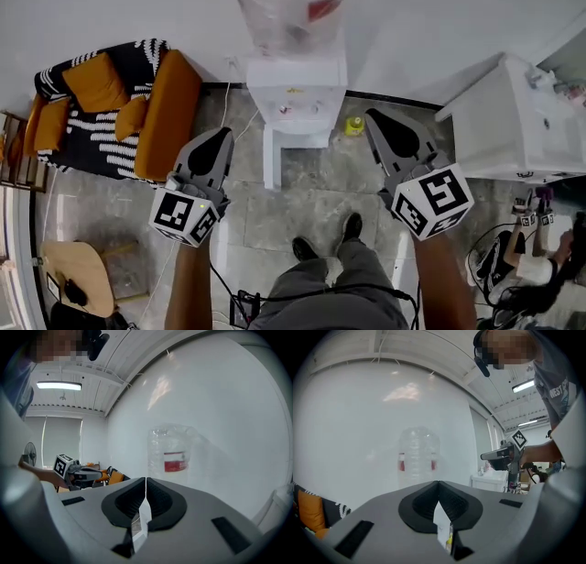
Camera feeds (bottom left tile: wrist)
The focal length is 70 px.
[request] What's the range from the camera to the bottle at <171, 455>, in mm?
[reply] About 330 millimetres from the camera.
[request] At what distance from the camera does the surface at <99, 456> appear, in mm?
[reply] Maybe 2300 millimetres.
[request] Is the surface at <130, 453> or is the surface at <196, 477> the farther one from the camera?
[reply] Looks like the surface at <130, 453>.
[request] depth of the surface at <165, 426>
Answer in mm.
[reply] Somewhere near 369 millimetres.
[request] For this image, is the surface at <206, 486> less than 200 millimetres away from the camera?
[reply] No
